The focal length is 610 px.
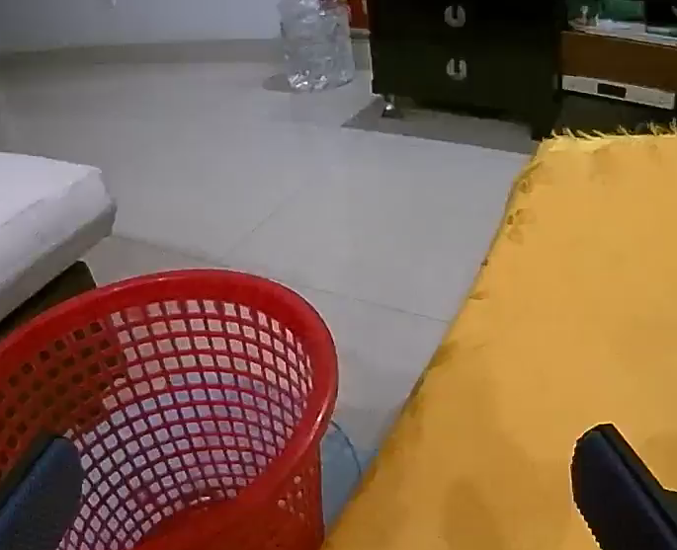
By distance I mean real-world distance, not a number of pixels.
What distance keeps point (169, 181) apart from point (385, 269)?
2.279ft

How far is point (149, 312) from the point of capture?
1.161ft

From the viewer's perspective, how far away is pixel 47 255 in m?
0.551

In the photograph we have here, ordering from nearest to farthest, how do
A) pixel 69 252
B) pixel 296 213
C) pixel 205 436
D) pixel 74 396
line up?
pixel 74 396
pixel 205 436
pixel 69 252
pixel 296 213

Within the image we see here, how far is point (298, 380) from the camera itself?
310 millimetres

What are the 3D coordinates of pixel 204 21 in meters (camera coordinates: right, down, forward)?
(-0.547, -1.039, 2.303)

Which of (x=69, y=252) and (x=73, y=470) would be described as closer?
(x=73, y=470)

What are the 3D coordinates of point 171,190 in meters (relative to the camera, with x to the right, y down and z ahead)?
(-0.416, -0.212, 1.472)

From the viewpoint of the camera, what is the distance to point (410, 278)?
3.543 feet

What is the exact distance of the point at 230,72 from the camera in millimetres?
2205

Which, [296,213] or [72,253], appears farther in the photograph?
[296,213]

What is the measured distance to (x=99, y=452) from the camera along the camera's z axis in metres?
0.366

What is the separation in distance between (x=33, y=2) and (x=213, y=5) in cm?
125.7

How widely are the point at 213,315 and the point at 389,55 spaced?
1.336m

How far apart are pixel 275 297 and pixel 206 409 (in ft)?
0.371

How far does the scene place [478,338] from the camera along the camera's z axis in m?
0.364

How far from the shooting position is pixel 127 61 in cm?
257.8

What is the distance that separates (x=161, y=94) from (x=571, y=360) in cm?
208.1

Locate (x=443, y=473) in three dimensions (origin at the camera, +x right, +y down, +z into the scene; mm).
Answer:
(52, 98, 288)

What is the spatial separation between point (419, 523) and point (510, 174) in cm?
118.0

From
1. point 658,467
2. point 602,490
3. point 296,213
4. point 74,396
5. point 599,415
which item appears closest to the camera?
point 602,490

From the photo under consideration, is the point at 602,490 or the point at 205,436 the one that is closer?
the point at 602,490

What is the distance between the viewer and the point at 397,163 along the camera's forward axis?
1.440 meters
